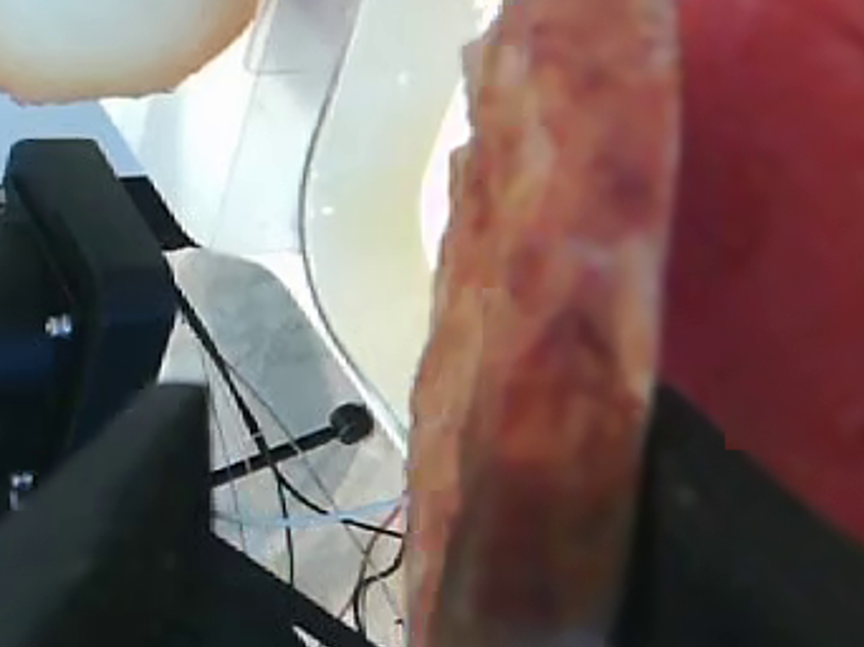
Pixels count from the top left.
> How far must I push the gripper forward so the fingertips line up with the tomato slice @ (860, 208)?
0.027 metres
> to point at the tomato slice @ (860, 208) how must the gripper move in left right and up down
right by 0.052 metres; up by 0.016 metres
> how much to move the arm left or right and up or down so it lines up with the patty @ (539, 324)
right by 0.011 metres; up by 0.021 metres
